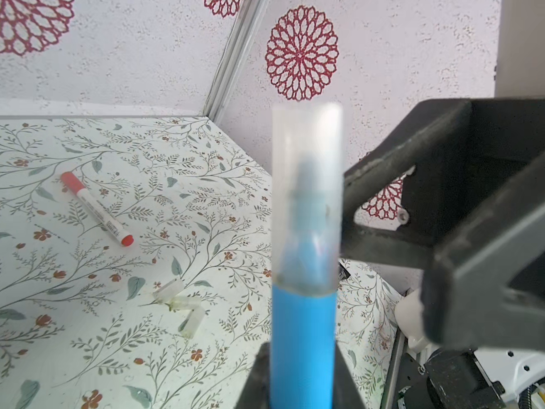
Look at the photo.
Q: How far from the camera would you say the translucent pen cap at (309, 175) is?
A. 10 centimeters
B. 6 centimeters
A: B
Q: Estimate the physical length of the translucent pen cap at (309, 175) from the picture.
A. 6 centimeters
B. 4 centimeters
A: B
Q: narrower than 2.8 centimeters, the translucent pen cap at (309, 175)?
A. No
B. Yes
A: B
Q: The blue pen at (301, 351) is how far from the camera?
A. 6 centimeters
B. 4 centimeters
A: A
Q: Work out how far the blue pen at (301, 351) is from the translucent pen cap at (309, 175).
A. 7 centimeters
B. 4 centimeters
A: B
